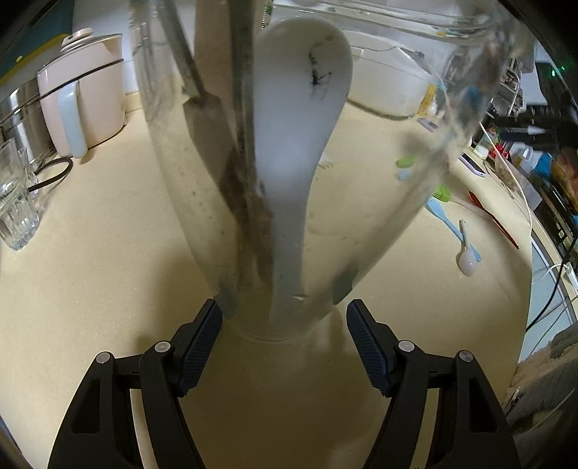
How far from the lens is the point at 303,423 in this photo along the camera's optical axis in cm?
9.0

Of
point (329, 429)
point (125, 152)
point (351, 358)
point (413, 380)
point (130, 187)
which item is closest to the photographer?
point (413, 380)

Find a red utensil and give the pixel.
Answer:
(493, 220)

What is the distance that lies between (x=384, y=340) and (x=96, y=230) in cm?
23.0

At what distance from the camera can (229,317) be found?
4.81 inches

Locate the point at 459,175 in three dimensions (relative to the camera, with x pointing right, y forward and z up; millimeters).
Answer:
(316, 298, 120)

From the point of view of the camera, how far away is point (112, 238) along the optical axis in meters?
0.146

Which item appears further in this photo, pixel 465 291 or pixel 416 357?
pixel 465 291

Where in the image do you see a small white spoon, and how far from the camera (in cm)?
[468,262], 16.5 cm

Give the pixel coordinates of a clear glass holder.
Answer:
[379,202]

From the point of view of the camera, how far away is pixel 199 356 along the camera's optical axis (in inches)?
3.02

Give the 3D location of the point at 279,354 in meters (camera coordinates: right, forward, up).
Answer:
(-0.003, 0.115, -0.064)

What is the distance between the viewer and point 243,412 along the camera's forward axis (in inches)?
3.59

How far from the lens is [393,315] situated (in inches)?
5.32

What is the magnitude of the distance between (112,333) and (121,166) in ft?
0.686

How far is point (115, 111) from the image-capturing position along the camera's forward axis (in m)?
0.239

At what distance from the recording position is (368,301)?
14.1 cm

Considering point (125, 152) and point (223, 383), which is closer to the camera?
point (223, 383)

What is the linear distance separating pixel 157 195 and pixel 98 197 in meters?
0.082

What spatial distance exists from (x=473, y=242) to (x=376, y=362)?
227 millimetres
